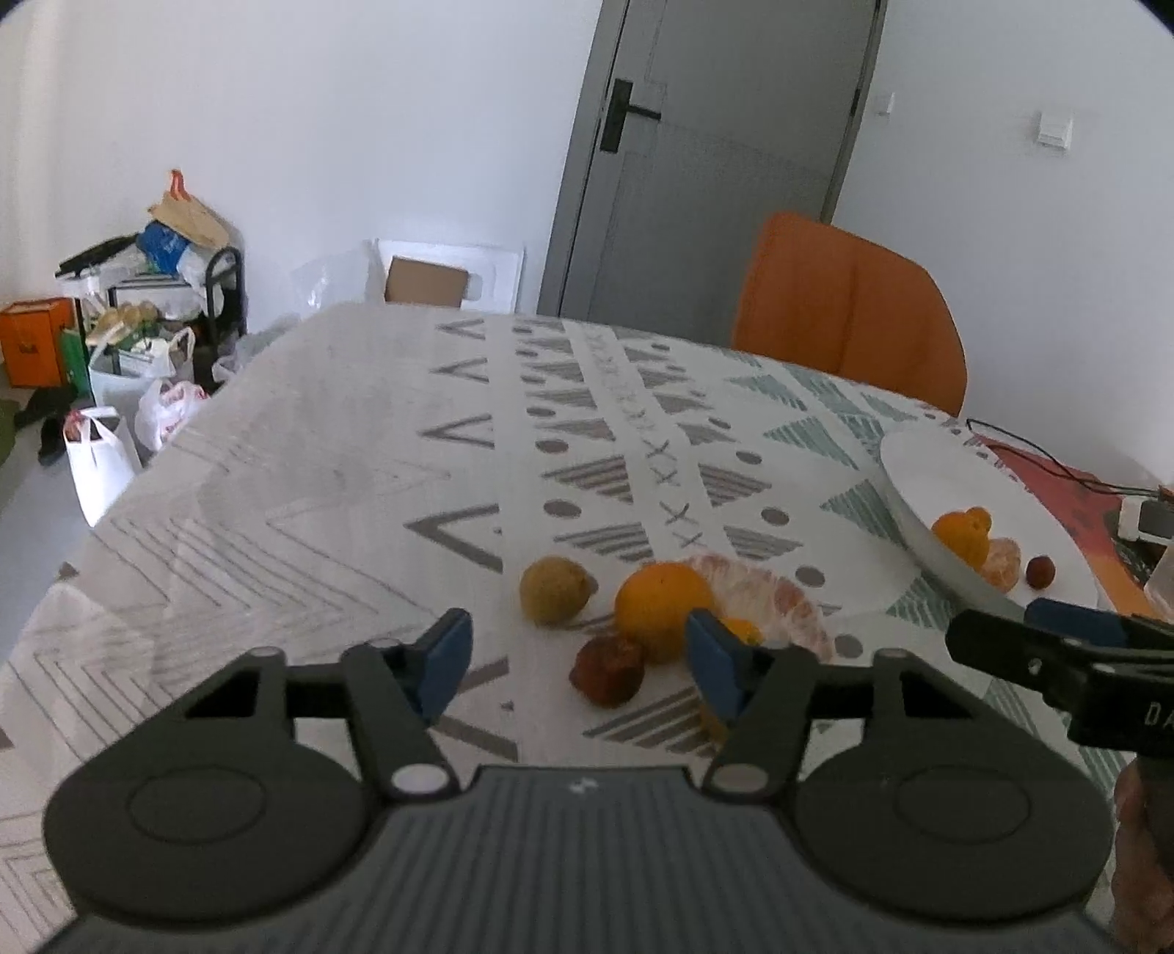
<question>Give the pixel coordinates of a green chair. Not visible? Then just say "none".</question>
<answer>none</answer>
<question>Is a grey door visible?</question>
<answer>Yep.</answer>
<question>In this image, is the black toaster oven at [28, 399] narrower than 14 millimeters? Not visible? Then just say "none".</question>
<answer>none</answer>
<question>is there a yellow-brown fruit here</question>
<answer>Yep.</answer>
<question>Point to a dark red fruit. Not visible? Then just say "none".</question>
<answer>[610, 670]</answer>
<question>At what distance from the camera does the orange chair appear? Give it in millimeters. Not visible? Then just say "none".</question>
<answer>775 millimeters.</answer>
